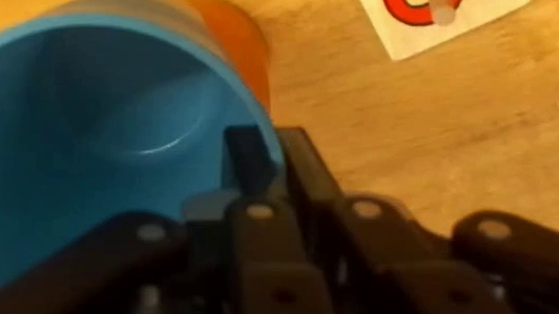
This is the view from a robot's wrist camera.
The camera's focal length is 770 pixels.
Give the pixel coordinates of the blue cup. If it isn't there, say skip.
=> 89,147
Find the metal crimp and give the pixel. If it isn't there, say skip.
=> skip
